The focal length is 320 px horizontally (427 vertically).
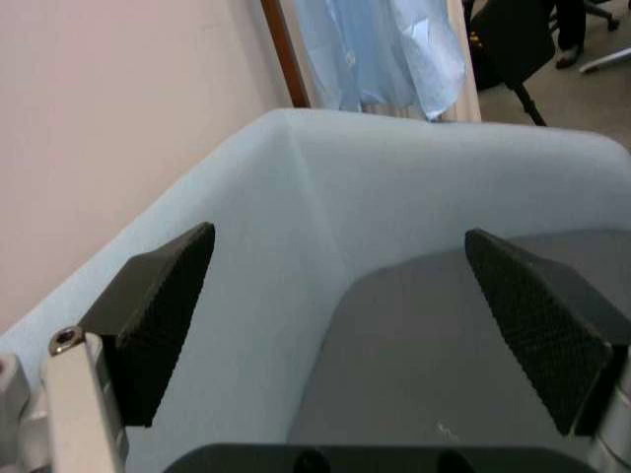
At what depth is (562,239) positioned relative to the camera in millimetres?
563

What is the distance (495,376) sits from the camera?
0.495m

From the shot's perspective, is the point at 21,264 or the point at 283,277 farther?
the point at 283,277

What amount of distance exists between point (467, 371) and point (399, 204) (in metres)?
0.283

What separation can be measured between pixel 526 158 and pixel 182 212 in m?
0.582

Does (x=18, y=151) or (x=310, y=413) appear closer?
(x=18, y=151)

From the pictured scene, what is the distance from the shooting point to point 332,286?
2.550 ft

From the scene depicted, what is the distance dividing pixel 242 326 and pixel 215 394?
93 mm

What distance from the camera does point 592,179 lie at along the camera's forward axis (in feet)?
1.731

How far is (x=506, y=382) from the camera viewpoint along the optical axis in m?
0.482

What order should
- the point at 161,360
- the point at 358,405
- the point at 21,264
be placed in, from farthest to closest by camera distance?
the point at 358,405
the point at 21,264
the point at 161,360

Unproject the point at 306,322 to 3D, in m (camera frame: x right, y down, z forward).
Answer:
(-0.013, 0.135, 0.687)

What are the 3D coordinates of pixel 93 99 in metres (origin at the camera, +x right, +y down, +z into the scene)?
(-0.344, -0.165, 0.499)

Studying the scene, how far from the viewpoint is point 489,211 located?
604 millimetres

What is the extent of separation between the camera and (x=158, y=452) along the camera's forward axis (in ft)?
1.304

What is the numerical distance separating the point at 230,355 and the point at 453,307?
41.5 centimetres

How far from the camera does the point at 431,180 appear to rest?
63.7 centimetres
